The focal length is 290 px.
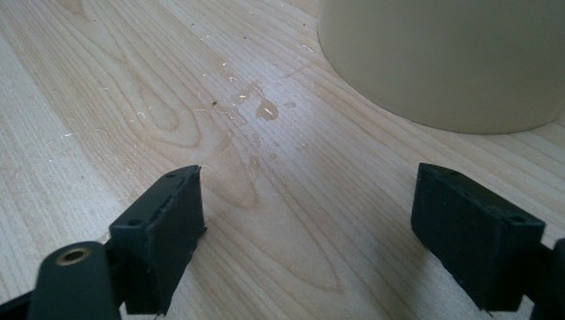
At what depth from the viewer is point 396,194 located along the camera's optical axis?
0.109 m

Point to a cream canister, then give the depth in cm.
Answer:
(453,60), 9.7 cm

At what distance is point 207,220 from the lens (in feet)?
0.341

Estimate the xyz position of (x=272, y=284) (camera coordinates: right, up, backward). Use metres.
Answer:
(-0.003, -0.040, -0.093)

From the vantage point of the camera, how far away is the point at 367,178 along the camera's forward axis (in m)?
0.112

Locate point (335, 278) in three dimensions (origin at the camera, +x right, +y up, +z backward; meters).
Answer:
(0.017, -0.039, -0.094)

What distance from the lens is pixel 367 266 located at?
9.6 cm

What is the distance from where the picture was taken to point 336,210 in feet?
0.347

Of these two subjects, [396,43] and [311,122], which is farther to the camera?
[311,122]

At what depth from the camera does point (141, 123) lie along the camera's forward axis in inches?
4.93

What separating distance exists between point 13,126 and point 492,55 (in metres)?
0.187

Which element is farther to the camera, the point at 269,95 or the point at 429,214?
the point at 269,95

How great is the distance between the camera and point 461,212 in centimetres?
6.9

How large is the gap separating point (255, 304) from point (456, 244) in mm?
60

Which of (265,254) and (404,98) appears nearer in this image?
(265,254)

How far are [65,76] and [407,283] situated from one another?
172 millimetres

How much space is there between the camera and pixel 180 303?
91 mm

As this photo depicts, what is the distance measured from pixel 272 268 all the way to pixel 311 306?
17 millimetres
